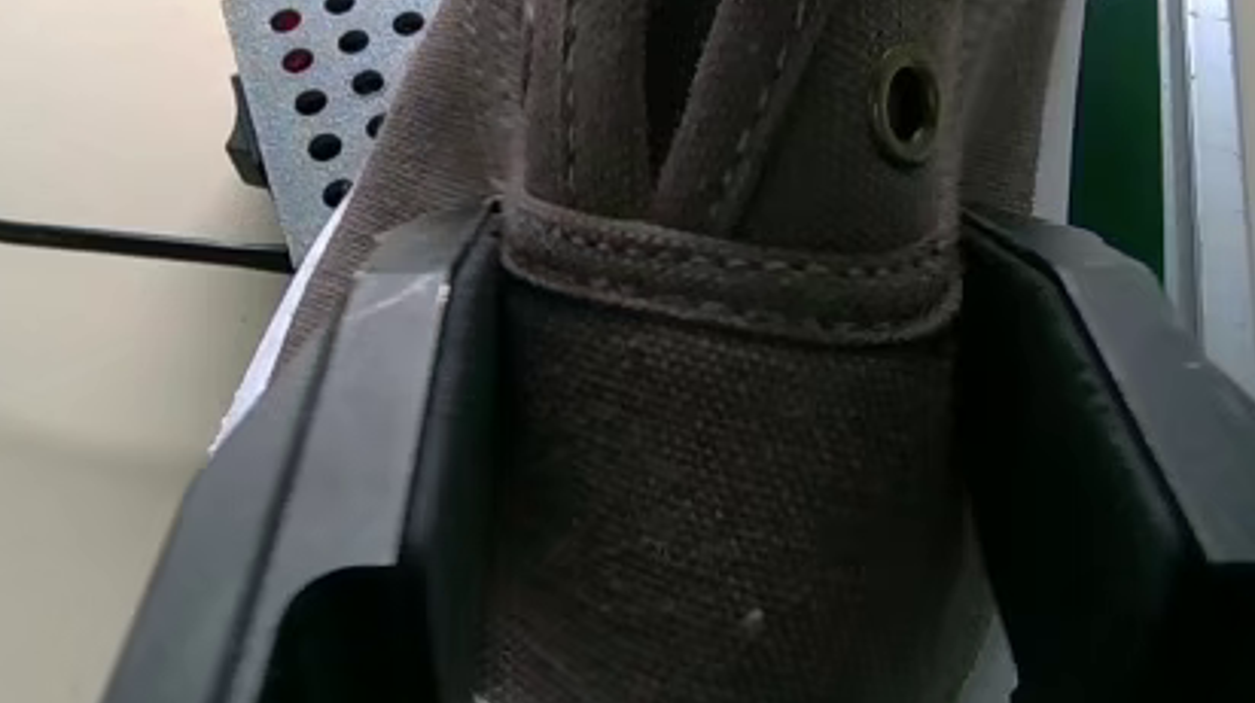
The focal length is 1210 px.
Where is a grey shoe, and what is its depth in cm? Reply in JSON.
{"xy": [738, 41], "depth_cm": 7.7}
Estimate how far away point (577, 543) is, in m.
0.080
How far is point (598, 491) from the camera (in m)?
0.079
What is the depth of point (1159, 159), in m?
0.147
